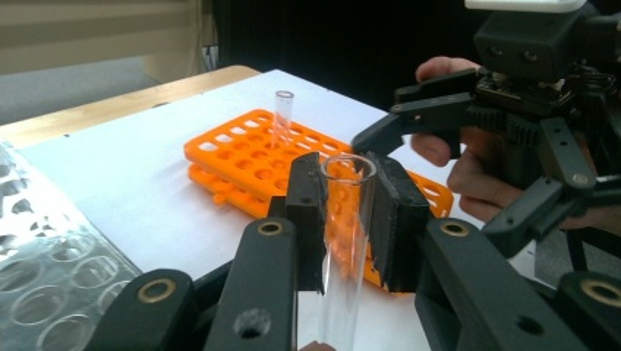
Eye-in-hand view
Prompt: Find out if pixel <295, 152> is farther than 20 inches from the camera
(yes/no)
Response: No.

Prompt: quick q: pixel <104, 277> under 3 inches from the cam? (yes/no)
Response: No.

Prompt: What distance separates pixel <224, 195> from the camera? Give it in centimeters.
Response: Approximately 30.0 centimeters.

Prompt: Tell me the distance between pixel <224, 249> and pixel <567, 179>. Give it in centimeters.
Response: roughly 23.8 centimeters

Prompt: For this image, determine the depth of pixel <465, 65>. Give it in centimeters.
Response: Estimated at 23.1 centimeters.

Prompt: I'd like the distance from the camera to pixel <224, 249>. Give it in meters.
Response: Around 0.273 meters.

